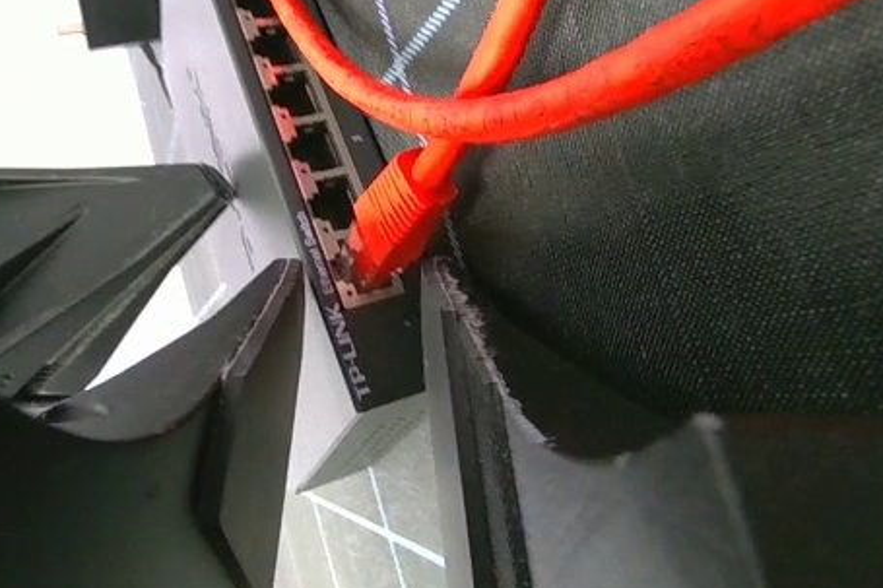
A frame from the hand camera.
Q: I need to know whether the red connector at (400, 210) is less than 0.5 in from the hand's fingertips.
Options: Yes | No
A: No
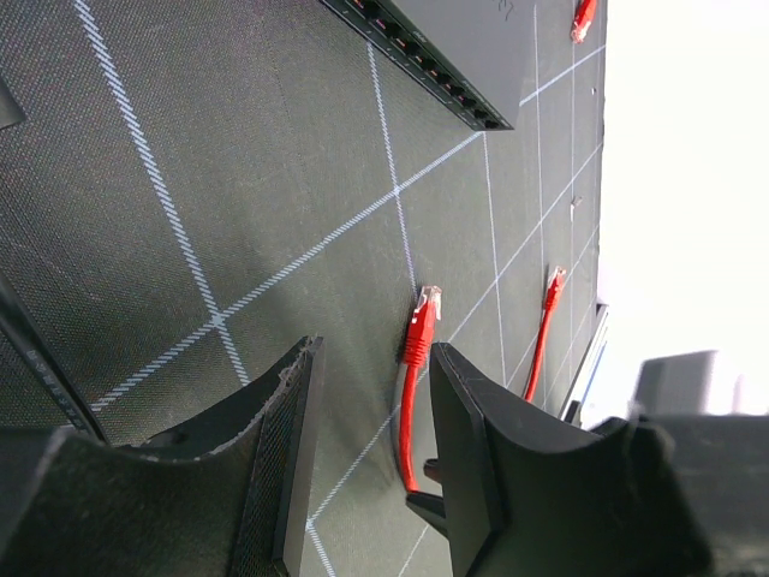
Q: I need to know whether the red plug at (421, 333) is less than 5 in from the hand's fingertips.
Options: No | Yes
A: Yes
